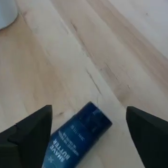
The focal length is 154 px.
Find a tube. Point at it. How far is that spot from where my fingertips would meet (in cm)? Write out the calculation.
Where the fingertips would meet: at (89, 112), depth ≈ 11.0 cm
Tube: at (76, 136), depth ≈ 12.3 cm
Ahead = object depth - fingertip depth = 12.3 - 11.0 = 1.3 cm
Right of the fingertips ≈ -0.9 cm
Down from the fingertips ≈ 2.2 cm
Total distance = √(ahead² + right² + down²) = √(1.3² + (-0.9)² + 2.2²) = 2.7 cm
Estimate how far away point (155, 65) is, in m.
0.169
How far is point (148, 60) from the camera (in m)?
0.172
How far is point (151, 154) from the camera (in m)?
0.077
